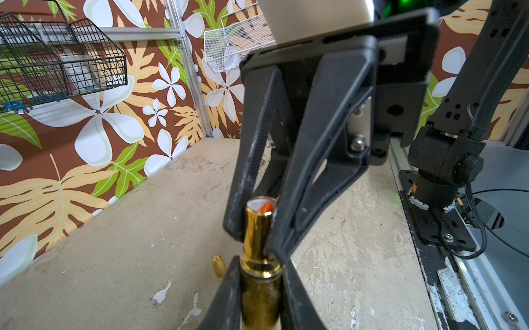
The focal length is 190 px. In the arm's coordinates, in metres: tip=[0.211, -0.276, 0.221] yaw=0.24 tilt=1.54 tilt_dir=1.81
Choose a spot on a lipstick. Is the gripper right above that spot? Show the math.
Lipstick: at (259, 228)
Where the gripper would land: (262, 266)
Offset right in the picture ≈ 0.003 m
Offset up in the picture ≈ -0.009 m, after correcting for the viewing angle (in raw pixels, the point is above the landing spot)
Picture right, in the arm's axes = (cos(yaw), sin(yaw)) = (cos(0.24), sin(0.24)) = (0.971, 0.238)
Picture up, in the arm's axes = (-sin(yaw), cos(yaw)) = (-0.238, 0.971)
Move = offset right * picture right + offset up * picture up = 0.003 * (0.971, 0.238) + (-0.009) * (-0.238, 0.971) = (0.005, -0.008) m
New position = tip + move = (0.211, -0.276) + (0.005, -0.008) = (0.216, -0.284) m
Length of the move = sqrt(0.005^2 + (-0.008)^2) = 0.009 m
Lined up (within 0.02 m)? 0.009 < 0.02, so yes
